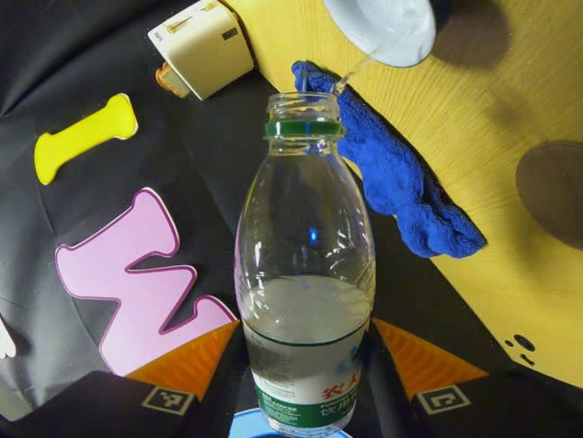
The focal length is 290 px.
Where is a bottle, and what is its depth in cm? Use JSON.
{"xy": [303, 271], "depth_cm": 9.9}
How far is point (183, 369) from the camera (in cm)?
8.5
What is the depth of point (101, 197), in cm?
48.4
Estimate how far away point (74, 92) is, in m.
0.592
